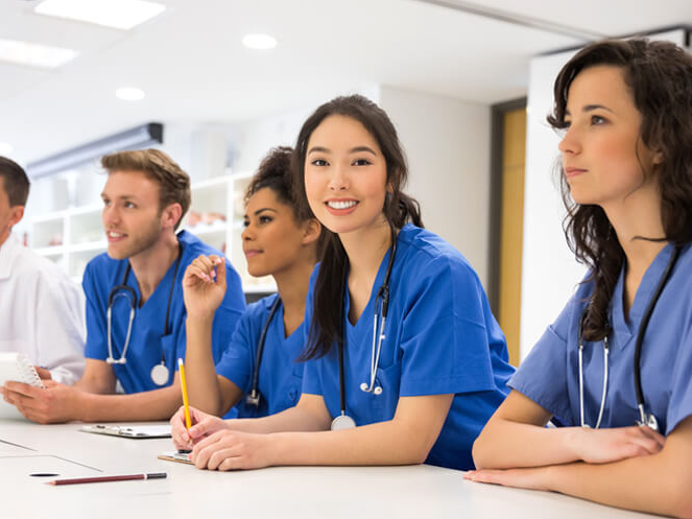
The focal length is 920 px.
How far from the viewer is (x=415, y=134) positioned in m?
6.36

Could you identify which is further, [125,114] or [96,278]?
[125,114]

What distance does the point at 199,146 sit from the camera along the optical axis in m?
7.71

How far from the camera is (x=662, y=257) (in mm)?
1467

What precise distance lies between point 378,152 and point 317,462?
70cm

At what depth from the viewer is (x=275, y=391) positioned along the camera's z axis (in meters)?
2.48

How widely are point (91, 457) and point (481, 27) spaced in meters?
3.74

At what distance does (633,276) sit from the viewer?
1.55 metres

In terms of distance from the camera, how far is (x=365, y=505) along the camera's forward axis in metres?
1.29

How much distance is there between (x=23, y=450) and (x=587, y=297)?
117cm

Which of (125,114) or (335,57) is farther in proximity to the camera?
(125,114)

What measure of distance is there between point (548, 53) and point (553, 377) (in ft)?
13.6

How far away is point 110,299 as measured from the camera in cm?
294

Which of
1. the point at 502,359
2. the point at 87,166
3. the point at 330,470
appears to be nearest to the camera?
the point at 330,470

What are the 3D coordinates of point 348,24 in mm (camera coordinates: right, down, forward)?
(12, -1266, 4964)

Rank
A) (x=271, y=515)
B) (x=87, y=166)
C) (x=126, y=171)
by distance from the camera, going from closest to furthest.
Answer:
(x=271, y=515), (x=126, y=171), (x=87, y=166)

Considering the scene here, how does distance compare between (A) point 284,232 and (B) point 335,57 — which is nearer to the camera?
(A) point 284,232

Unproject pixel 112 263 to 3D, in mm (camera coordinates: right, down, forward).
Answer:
(-759, 14, 3038)

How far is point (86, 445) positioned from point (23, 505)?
703mm

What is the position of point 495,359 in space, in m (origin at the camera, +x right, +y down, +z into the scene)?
(0.33, 0.22, 2.05)

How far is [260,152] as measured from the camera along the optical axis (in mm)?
7443

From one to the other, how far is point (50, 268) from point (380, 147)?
1.64 metres

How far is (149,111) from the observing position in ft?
24.2
